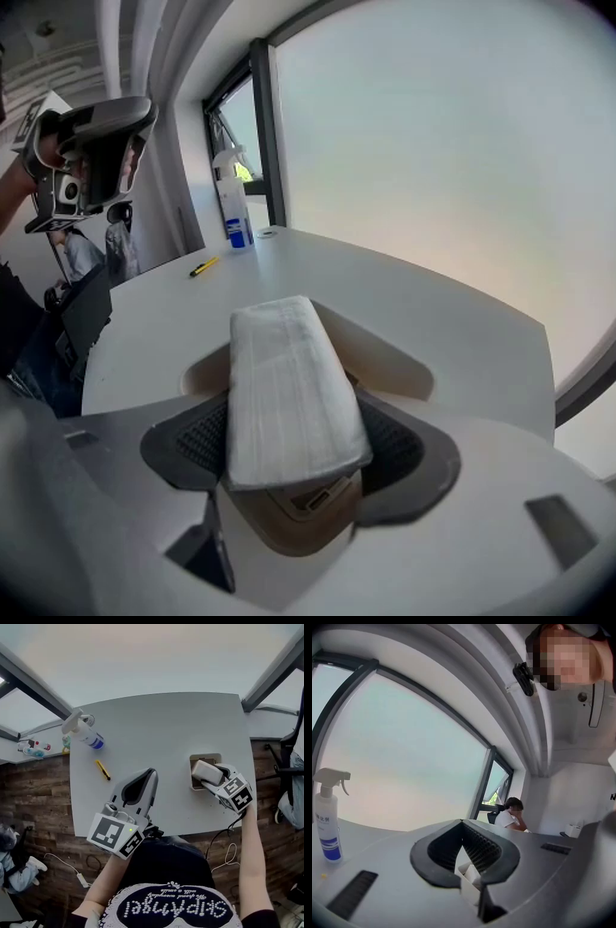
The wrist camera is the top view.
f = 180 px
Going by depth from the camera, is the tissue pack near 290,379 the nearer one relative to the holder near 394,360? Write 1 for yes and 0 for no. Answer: 1
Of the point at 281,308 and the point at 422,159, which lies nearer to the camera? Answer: the point at 281,308
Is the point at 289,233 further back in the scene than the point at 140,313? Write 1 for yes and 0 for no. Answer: 1
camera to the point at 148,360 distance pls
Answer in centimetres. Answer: 18.1 centimetres
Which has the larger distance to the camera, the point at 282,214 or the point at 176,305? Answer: the point at 282,214
